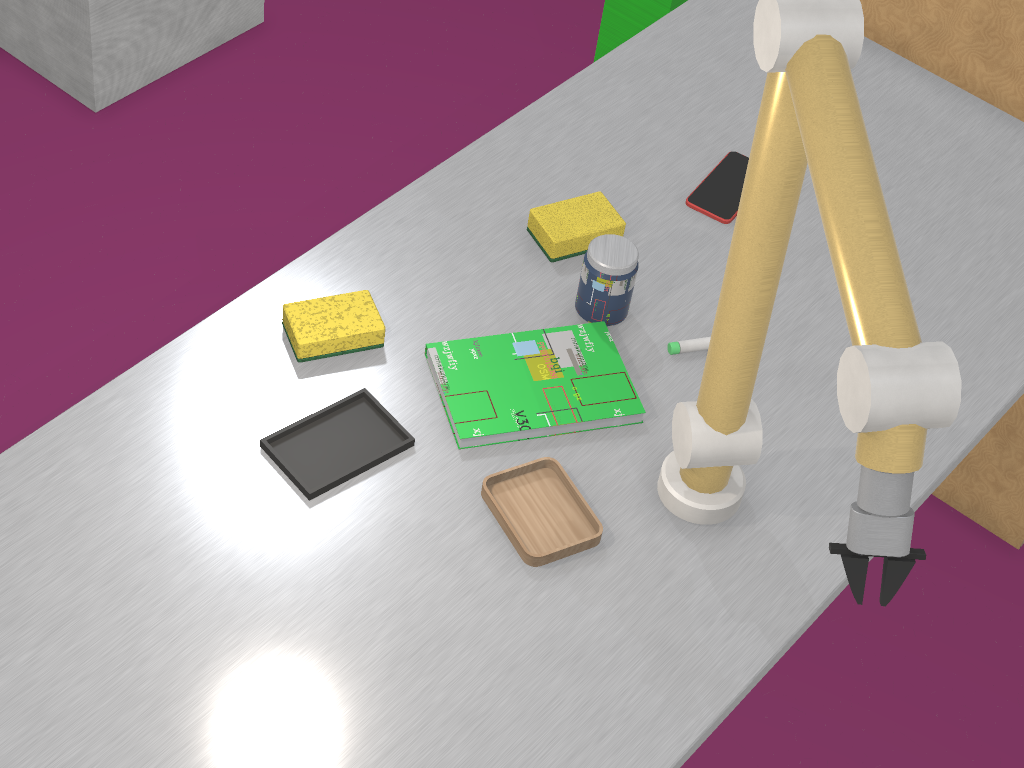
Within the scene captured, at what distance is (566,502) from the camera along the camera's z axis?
209.9 centimetres

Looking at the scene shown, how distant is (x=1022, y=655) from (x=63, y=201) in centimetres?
199.1

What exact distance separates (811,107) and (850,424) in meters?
0.307

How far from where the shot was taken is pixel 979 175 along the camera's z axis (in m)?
2.630

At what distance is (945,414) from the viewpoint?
1.558 metres

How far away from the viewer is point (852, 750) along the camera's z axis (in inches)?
112.76

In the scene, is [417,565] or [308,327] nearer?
[417,565]

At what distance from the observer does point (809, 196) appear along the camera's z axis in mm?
2549

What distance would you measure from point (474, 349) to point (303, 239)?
4.520 ft

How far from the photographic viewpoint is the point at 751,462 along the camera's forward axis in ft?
6.733

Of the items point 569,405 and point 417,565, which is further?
point 569,405

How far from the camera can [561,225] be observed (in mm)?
2384

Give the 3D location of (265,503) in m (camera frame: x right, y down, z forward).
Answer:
(-0.281, 0.136, 2.049)

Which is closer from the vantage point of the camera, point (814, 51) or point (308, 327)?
point (814, 51)

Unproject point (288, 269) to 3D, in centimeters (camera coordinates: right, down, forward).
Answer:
(-28.9, -14.8, 232.0)

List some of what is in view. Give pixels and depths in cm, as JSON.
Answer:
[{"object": "jar", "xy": [607, 280], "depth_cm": 225.0}, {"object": "phone", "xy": [721, 189], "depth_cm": 252.4}]

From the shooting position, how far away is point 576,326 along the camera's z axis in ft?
7.487

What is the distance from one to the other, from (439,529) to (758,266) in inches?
18.95
